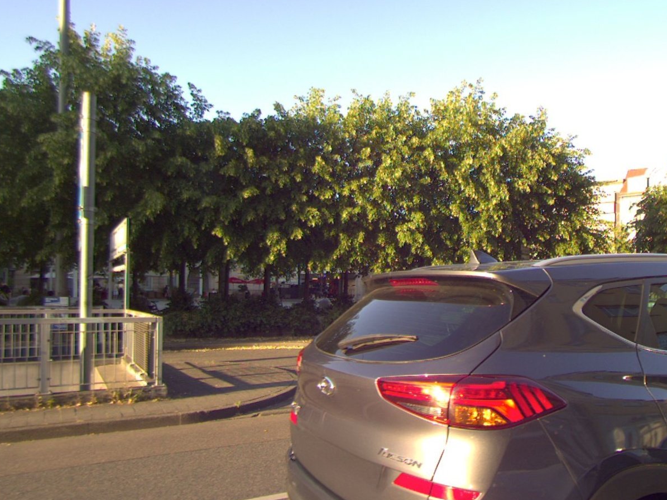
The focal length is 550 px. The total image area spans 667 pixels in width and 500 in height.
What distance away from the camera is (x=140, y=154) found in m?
16.0

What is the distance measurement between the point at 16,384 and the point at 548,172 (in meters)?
15.4

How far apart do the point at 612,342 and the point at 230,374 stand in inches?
323

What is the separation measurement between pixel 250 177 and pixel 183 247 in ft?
10.9

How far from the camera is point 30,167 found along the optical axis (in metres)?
15.6

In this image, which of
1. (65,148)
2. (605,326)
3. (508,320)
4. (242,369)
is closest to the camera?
(508,320)

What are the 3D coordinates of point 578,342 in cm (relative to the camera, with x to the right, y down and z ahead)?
(90, 33, 192)

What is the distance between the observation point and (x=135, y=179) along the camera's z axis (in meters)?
16.3

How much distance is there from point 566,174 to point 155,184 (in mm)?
13355

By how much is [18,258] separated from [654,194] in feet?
74.9

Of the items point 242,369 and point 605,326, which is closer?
point 605,326

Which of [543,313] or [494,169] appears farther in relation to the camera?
[494,169]

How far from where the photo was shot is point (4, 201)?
49.7 feet

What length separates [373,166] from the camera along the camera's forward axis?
58.5 ft

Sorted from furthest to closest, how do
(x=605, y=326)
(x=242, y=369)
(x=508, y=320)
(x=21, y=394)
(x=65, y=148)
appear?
(x=65, y=148), (x=21, y=394), (x=242, y=369), (x=605, y=326), (x=508, y=320)

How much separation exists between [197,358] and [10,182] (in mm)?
8057

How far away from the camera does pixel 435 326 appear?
6.15ft

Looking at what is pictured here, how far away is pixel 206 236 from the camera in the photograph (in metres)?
16.9

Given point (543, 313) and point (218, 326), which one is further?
point (218, 326)

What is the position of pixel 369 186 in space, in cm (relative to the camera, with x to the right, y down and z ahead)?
(114, -187, 1714)

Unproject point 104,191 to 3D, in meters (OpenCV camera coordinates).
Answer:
(-5.92, -1.43, 15.34)

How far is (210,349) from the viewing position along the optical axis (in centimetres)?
1418

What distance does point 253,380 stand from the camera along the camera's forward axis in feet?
29.1
